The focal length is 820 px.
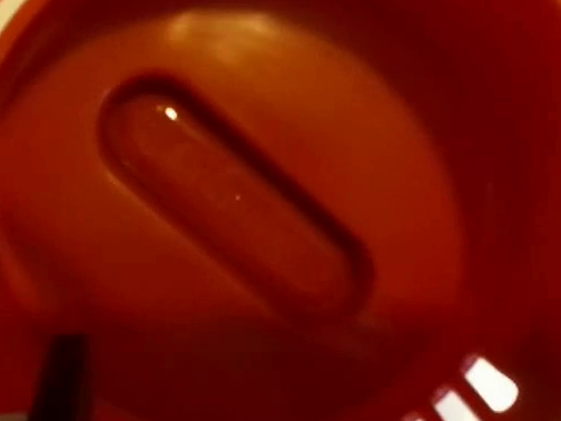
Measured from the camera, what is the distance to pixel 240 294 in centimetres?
18.9

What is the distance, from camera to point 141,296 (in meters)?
0.185

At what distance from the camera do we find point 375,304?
190 millimetres

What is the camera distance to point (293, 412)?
0.187 metres

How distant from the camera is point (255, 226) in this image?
0.190 meters

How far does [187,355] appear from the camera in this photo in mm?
186

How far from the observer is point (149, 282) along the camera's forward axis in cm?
18.6

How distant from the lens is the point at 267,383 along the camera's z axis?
18.7cm

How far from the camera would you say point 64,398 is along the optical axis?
0.126m
